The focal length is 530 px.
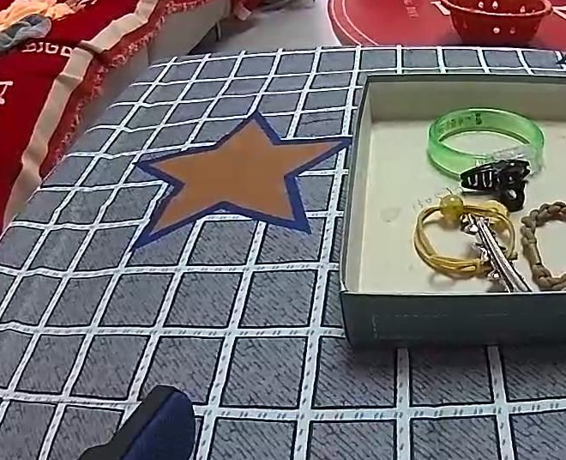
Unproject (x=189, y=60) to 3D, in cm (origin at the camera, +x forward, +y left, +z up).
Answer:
(53.7, 10.5, 17.6)

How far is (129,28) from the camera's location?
1.325 m

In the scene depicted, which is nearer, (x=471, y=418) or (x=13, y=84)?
(x=471, y=418)

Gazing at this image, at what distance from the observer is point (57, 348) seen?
0.258m

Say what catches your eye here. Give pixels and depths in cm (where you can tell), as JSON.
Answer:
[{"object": "green bangle", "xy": [485, 143]}, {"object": "brown braided bracelet", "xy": [564, 246]}, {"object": "blue-grey checked cloth", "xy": [254, 390], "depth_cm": 21.9}, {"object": "silver clip", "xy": [496, 252], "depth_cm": 23.4}]

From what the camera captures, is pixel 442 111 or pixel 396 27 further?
pixel 396 27

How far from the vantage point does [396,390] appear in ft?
0.671

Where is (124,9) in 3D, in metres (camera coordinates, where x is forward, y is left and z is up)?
(1.363, 0.474, 0.604)

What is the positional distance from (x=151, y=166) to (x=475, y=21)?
0.585 m

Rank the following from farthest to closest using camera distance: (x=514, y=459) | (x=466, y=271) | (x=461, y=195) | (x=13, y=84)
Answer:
(x=13, y=84)
(x=461, y=195)
(x=466, y=271)
(x=514, y=459)

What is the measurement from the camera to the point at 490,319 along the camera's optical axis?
0.199 meters

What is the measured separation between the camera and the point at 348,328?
0.712 ft

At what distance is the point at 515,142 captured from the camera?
326 millimetres

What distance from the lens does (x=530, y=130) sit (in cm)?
31.3

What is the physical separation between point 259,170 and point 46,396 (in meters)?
0.196

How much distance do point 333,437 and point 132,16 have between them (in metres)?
1.415

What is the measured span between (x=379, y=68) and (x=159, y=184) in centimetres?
23.3

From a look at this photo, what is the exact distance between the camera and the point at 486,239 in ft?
0.791
